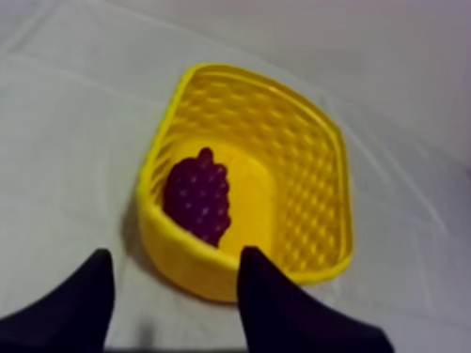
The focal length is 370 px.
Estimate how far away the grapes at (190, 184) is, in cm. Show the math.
Real span: about 6.3 cm
Endpoints: (169, 173), (229, 207)
Apparent span = sqrt((229 - 169)^2 + (207 - 173)^2) = 69 px
Depth = focal length * real span / apparent span = 370 * 6.3 / 69 = 33.8 cm
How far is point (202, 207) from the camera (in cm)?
30.7
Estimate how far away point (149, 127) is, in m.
0.410
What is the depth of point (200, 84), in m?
0.353
